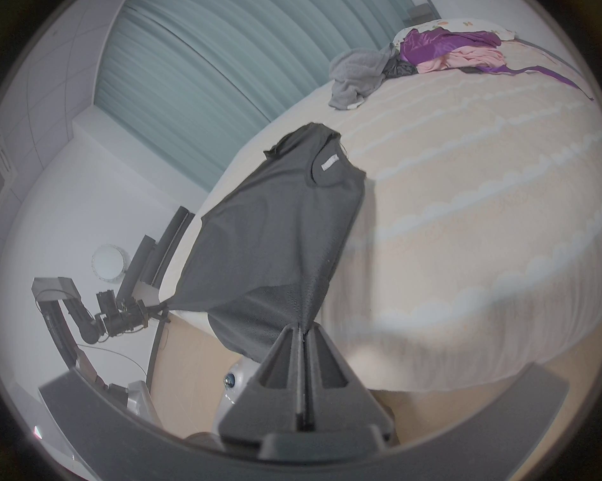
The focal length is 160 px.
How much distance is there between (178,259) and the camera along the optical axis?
681mm

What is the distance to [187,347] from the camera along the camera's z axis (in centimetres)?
109.0

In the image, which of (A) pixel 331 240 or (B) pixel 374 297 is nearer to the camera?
(B) pixel 374 297

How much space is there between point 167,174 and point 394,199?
2861 mm

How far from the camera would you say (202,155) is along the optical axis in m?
1.807

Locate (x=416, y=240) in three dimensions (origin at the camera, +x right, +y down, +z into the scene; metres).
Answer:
(0.094, 0.000, 0.118)

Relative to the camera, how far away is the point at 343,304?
0.133 metres

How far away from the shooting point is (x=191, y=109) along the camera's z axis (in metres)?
1.262

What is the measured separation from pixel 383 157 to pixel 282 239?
0.172 metres

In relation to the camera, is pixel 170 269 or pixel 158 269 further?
pixel 158 269

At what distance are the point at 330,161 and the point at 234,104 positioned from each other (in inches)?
67.96

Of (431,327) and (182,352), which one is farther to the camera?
(182,352)

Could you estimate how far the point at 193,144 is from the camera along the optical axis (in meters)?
1.652

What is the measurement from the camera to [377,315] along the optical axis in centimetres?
11.1

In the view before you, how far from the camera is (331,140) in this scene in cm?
27.0

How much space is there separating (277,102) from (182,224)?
77.91 inches

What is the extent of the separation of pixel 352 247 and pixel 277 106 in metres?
1.714

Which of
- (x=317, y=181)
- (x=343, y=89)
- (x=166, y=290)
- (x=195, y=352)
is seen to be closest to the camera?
(x=317, y=181)

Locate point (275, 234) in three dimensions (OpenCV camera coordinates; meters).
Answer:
(-0.035, -0.008, 0.227)

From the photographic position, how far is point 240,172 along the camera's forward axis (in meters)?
0.684

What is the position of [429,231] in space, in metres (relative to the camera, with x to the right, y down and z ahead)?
(0.105, -0.007, 0.113)

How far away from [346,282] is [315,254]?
0.040 meters

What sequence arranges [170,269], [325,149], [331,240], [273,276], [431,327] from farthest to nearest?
[170,269]
[325,149]
[273,276]
[331,240]
[431,327]
